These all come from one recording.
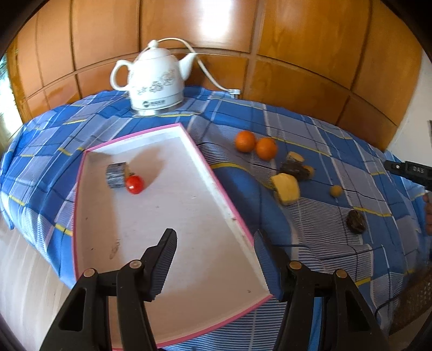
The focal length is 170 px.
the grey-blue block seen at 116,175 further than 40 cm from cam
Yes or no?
No
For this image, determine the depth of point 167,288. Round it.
~14 cm
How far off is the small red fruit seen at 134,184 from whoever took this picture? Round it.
~20 cm
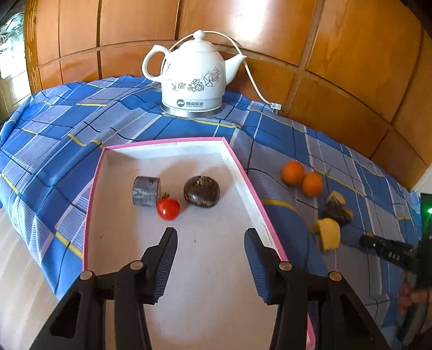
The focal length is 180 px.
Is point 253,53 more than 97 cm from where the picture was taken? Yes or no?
No
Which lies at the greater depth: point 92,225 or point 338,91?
Point 338,91
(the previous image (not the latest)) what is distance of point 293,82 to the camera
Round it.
~42 cm
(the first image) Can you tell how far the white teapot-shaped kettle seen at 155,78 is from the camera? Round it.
~30 cm
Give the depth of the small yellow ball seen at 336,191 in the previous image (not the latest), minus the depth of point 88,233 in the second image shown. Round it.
11 cm
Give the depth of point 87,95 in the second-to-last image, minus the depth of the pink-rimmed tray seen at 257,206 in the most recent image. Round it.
32 cm
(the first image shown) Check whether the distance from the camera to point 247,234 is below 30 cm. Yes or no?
Yes
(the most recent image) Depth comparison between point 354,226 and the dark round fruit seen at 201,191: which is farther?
Point 354,226
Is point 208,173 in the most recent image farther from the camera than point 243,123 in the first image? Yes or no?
No
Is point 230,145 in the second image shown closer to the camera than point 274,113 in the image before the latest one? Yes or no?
Yes
